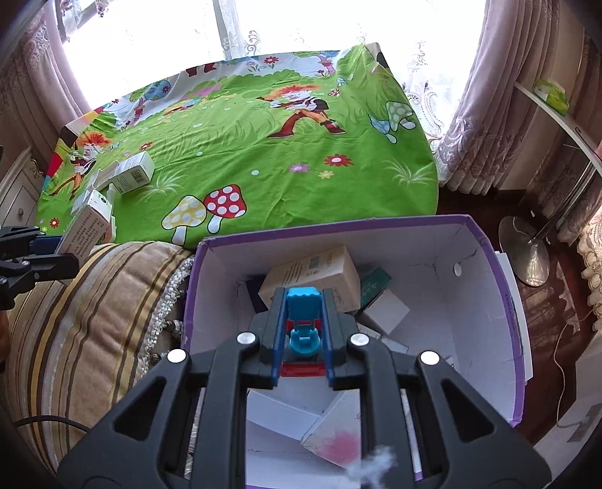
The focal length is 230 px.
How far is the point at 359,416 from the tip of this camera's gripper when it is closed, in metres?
0.13

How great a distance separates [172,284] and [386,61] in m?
0.46

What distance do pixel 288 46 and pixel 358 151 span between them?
0.56 metres

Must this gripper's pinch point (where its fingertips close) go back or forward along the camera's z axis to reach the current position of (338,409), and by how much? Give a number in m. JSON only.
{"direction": "forward", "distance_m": 0.028}

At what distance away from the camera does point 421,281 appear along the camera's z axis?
29.0cm

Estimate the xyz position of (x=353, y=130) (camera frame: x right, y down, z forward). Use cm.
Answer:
(7.5, -16.0, 32.9)

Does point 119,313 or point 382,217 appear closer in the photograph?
point 119,313

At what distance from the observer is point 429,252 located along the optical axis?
0.28 metres

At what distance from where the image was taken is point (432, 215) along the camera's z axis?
8.42 inches

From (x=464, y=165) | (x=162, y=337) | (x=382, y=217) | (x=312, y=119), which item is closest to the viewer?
(x=162, y=337)

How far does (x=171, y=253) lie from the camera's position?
0.21 meters

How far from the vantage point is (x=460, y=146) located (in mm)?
736

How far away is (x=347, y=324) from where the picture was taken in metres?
0.09

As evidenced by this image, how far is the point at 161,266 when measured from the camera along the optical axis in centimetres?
19.0

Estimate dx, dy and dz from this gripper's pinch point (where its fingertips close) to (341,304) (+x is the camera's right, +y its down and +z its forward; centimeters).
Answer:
(3.6, 3.5, 9.4)

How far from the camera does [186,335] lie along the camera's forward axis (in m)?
0.17

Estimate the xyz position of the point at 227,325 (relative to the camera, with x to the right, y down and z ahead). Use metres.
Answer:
(-0.093, 0.111, 0.253)

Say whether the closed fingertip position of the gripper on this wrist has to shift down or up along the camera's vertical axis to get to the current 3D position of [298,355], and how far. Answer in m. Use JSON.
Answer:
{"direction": "down", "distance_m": 0.035}

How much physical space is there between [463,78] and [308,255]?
962 millimetres

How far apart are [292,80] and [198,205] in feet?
1.42

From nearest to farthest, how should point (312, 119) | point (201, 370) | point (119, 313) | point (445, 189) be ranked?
point (201, 370)
point (119, 313)
point (312, 119)
point (445, 189)

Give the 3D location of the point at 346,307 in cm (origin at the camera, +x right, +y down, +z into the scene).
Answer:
(4.2, 7.5, 22.4)

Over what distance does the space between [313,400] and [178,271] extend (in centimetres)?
20.6

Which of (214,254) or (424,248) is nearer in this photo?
(214,254)

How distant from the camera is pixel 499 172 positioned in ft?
2.63

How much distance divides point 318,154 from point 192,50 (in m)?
0.73
